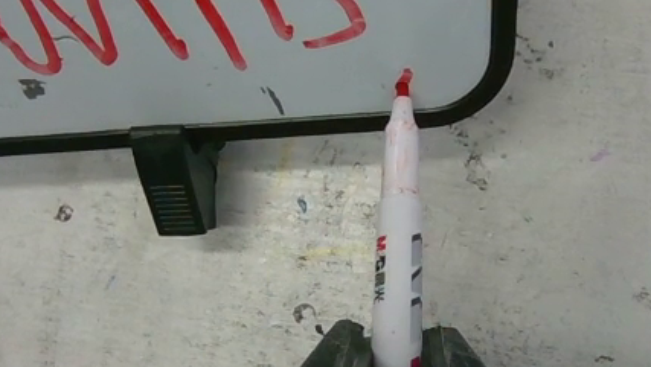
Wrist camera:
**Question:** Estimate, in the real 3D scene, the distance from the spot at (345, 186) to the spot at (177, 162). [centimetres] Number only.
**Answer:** 4.9

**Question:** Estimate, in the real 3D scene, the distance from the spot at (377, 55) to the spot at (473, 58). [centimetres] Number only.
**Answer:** 2.2

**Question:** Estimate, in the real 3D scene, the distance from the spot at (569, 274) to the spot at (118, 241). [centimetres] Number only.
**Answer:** 13.2

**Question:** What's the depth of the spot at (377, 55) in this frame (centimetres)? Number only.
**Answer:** 15.8

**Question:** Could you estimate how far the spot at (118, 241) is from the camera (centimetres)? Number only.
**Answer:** 20.3

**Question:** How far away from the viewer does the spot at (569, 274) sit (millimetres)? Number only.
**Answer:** 180

